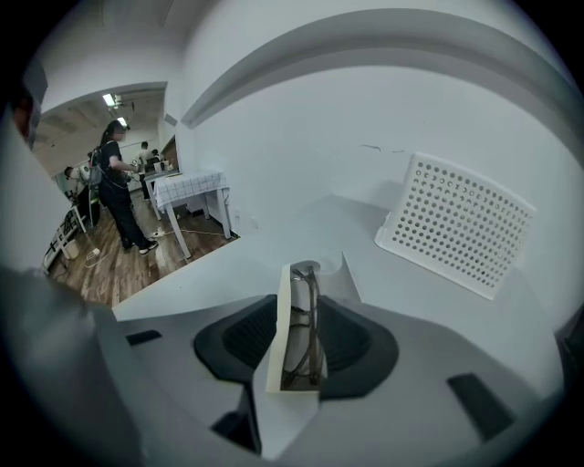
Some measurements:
Estimate the distance between the camera and point column 403, row 217.
A) 9.4 in
B) 6.3 in
C) 2.8 in
D) 4.2 in
Answer: A
Please report the distance between the lens and point column 355, row 231.
A) 14.0 in
B) 22.2 in
Answer: A
Say which is nearer to the lens: point column 207, row 155 or point column 355, row 159.
A) point column 207, row 155
B) point column 355, row 159
Answer: B
Are the camera and point column 180, row 221 separated by more than 150 in?
A) No
B) Yes
Answer: A
What depth would a depth sensor at the camera report for point column 411, row 259?
A) 5.5 in
B) 9.7 in
Answer: B
How far away does point column 329, row 130 sit from the point where this was shot?
A) 19.8 in
B) 10.0 in
C) 39.2 in
Answer: A
